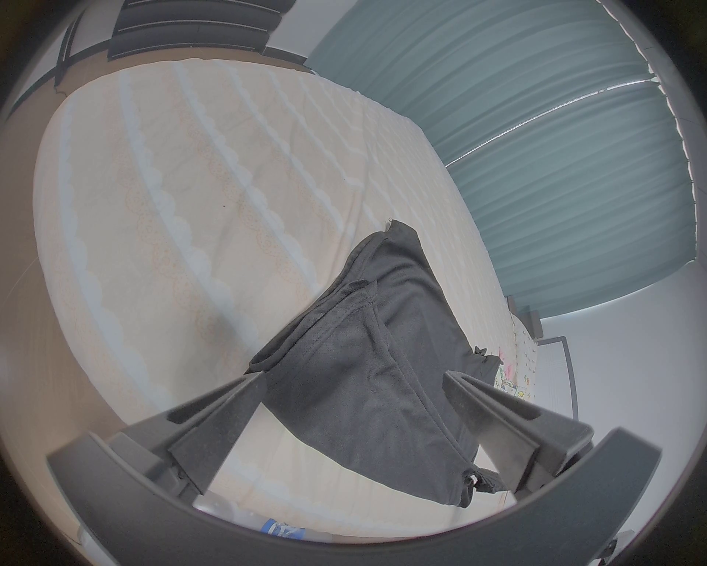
I'd like to know the distance between the spot at column 297, row 335 and the spot at column 227, row 360. In cm, please. No need to be exact. Number only. -> 6
distance from camera to the spot at column 327, row 257, in cm? No need to be exact. Number only. -> 20
What is the distance between the camera and the spot at column 342, row 260, in cm? No need to be exact. Number only. -> 21
Depth check: which is nearer the camera, the spot at column 426, row 287 or the spot at column 297, row 335? -> spot at column 297, row 335
